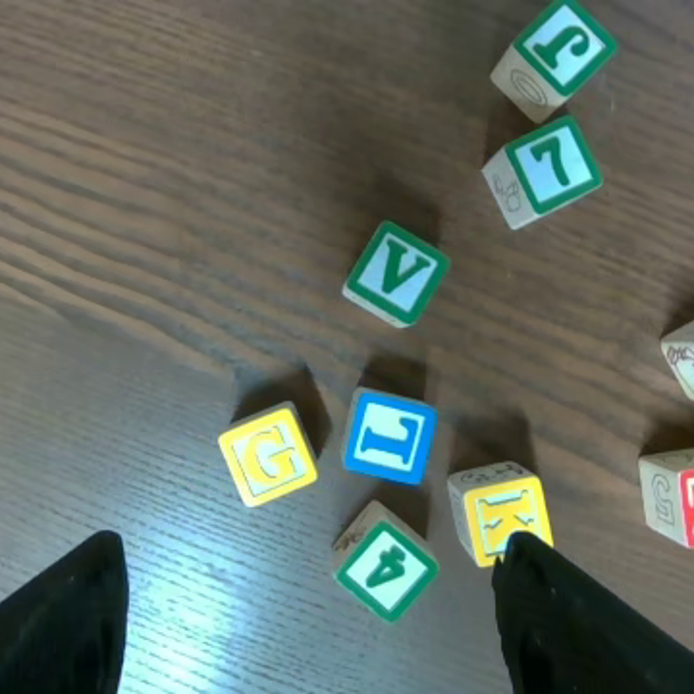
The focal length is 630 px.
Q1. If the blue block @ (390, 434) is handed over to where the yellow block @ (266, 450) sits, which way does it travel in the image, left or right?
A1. left

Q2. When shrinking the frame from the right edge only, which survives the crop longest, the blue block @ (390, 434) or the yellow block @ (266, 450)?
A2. the yellow block

